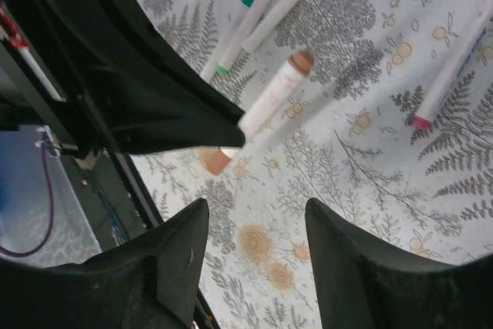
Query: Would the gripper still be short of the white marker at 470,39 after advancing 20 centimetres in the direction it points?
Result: no
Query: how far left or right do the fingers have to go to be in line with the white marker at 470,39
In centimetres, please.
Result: right by 14.0 centimetres
